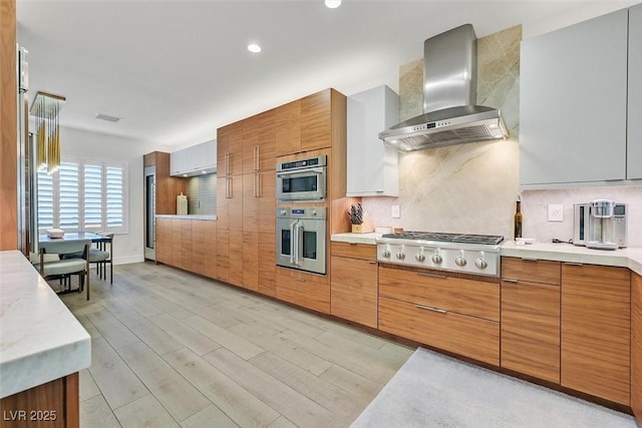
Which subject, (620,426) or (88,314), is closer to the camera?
(620,426)

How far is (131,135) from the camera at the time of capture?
5.89 metres

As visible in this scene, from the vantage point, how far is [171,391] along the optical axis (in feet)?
5.86

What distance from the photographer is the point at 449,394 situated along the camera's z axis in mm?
1774

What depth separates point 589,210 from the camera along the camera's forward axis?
192 cm

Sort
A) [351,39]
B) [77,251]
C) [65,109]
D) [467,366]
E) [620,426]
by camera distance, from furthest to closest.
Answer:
[65,109] → [77,251] → [351,39] → [467,366] → [620,426]

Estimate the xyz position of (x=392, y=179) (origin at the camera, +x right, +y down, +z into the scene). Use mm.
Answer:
(724, -344, 2914)

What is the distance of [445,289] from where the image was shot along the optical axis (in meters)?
2.14

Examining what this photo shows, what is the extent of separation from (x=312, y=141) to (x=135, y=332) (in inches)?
96.7

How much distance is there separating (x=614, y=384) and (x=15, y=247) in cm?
319

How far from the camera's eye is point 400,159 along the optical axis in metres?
2.99

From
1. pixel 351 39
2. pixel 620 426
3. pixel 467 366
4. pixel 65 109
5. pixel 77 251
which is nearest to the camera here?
pixel 620 426

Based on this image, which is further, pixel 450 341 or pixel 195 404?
pixel 450 341

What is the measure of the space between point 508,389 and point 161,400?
83.7 inches

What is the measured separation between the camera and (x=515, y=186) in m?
2.38

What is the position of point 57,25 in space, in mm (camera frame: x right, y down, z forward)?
(-2199, -1575, 2410)

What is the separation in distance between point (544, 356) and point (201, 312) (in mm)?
3003

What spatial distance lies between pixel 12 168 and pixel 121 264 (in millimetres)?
5243

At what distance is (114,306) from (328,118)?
3.19 m

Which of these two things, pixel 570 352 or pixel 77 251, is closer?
pixel 570 352

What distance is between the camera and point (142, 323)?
2826mm

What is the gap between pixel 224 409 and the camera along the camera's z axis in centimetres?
164

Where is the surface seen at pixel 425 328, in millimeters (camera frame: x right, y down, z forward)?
(812, 886, 2236)
